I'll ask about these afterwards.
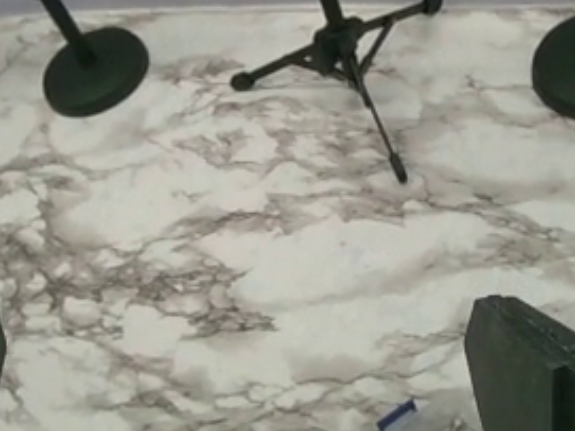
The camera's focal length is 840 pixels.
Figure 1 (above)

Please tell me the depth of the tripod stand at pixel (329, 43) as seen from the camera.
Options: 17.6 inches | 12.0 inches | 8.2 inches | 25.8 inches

25.8 inches

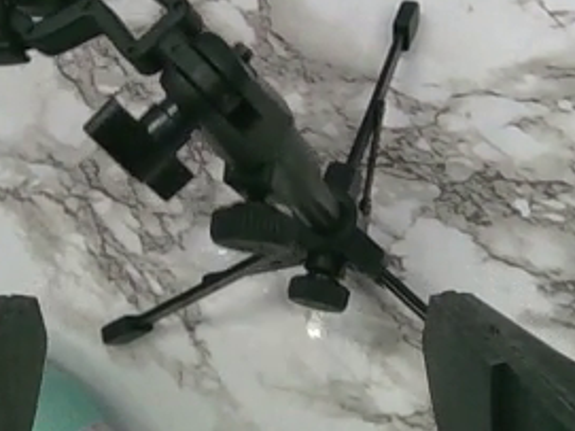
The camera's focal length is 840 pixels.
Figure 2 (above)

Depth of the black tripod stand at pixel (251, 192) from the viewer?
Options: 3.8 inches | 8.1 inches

8.1 inches

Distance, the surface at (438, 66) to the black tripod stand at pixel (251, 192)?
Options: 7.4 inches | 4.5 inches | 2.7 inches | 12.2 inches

7.4 inches

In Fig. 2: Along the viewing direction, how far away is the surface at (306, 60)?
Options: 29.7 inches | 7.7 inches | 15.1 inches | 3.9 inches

15.1 inches

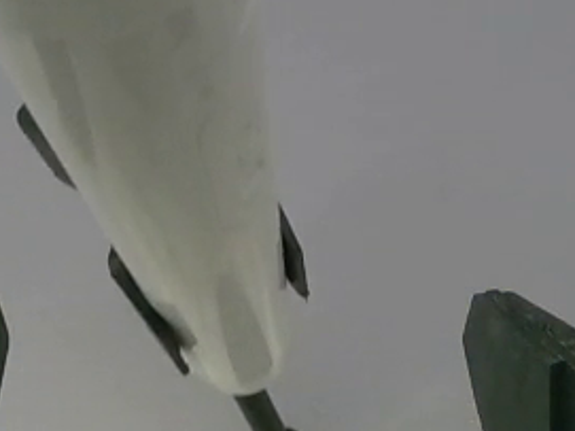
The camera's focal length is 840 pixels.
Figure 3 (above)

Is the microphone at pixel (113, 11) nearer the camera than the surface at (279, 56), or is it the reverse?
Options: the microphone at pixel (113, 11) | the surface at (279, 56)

the microphone at pixel (113, 11)

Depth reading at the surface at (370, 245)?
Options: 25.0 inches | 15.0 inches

15.0 inches

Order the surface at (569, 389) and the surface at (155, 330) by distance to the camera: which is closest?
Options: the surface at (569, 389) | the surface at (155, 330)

the surface at (569, 389)

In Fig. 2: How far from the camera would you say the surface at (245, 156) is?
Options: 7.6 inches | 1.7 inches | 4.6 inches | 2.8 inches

7.6 inches

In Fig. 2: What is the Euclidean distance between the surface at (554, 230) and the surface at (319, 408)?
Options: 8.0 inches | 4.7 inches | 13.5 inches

4.7 inches

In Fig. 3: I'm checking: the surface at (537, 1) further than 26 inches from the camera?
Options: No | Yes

No

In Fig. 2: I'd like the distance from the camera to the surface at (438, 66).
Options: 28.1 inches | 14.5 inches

14.5 inches

